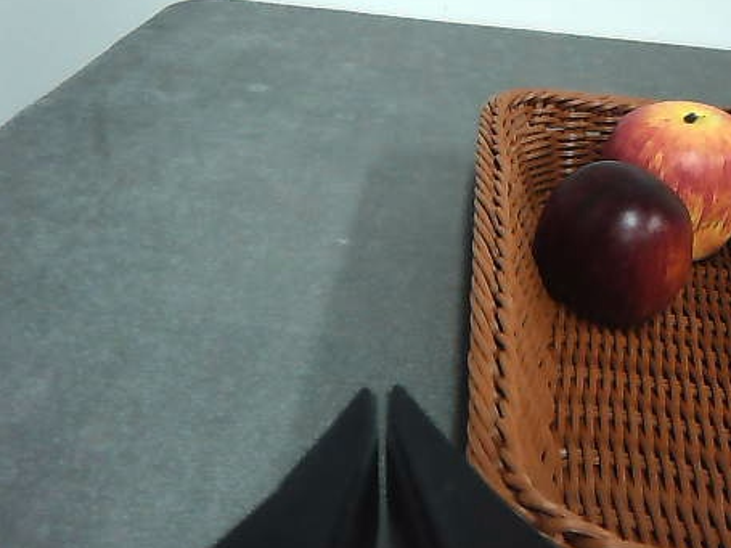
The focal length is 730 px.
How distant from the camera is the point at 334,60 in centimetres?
58.7

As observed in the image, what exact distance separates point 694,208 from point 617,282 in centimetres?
6.5

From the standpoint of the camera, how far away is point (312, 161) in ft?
1.41

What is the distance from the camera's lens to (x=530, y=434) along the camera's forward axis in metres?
0.24

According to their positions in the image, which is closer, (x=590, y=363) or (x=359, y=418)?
(x=359, y=418)

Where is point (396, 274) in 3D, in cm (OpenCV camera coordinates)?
(1.4, 0.0, 34.4)

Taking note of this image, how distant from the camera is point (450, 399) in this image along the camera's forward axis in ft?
0.92

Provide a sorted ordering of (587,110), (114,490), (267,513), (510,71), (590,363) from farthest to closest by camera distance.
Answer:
(510,71) → (587,110) → (590,363) → (114,490) → (267,513)

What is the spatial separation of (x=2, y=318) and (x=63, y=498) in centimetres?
9.8

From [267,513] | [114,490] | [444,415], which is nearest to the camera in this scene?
[267,513]

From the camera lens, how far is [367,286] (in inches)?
13.18

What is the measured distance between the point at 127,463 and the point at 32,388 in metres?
0.05

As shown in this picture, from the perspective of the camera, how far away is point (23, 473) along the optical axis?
9.53 inches

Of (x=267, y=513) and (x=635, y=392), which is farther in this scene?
(x=635, y=392)

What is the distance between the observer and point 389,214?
0.39 m

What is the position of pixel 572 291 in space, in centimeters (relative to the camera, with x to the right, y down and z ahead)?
(8.7, 0.7, 30.6)

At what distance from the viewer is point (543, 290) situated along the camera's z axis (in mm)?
318

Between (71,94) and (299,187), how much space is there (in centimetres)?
18.7

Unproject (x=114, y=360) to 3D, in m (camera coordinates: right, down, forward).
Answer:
(-0.096, 0.033, 0.286)

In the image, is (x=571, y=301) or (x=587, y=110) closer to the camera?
(x=571, y=301)

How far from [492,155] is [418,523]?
0.869 feet

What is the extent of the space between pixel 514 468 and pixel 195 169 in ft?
0.94

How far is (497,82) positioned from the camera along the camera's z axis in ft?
1.86
